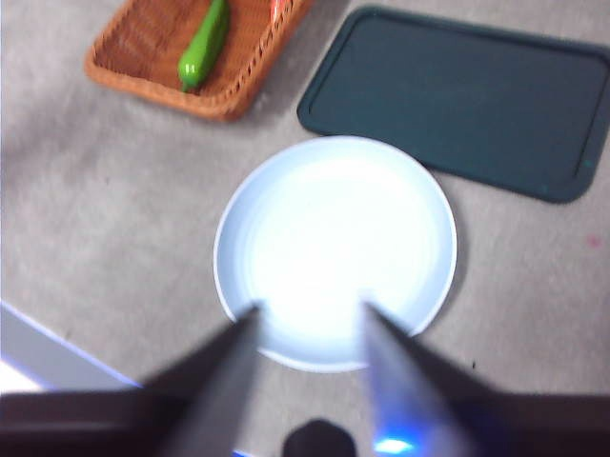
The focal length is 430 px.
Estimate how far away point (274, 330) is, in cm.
35.2
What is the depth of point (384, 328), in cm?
10.8
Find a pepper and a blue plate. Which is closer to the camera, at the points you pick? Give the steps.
Pepper: at (203, 43), depth ≈ 44.1 cm
Blue plate: at (334, 171), depth ≈ 40.0 cm
Depths: 40.0 < 44.1
Closer to the camera: blue plate
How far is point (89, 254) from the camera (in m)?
0.42
